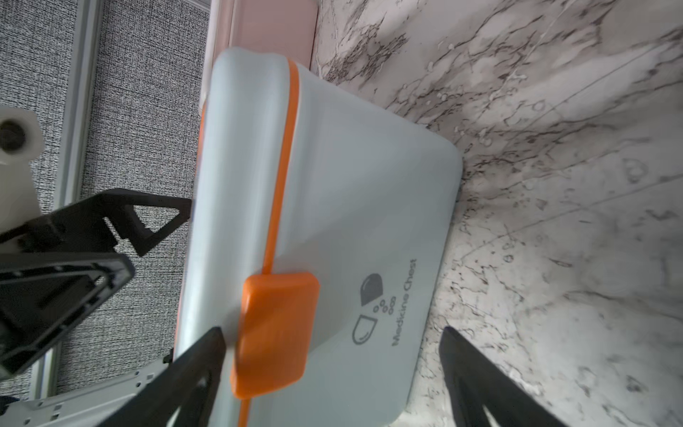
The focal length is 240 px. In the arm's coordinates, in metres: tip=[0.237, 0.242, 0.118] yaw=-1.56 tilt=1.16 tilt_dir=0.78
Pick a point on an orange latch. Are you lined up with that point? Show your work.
Orange latch: at (275, 332)
Going straight down, the gripper lands at: (478, 320)
Gap right in the image: about -0.013 m
Gap up in the image: about 0.004 m
Image right, in the arm's axes = (cos(yaw), sin(yaw)) = (cos(-1.56), sin(-1.56)) = (0.011, -1.000)
Image up, in the arm's axes = (-sin(yaw), cos(yaw)) = (1.000, 0.011)
Move = gap right * image right + gap up * image up = -0.013 * (0.011, -1.000) + 0.004 * (1.000, 0.011) = (0.004, 0.013) m
Target = tip + move = (0.237, 0.242) + (0.004, 0.013) = (0.241, 0.255) m
Length of the move = sqrt(0.004^2 + 0.013^2) = 0.014 m
Lined up (within 0.02 m)? 0.014 < 0.02, so yes
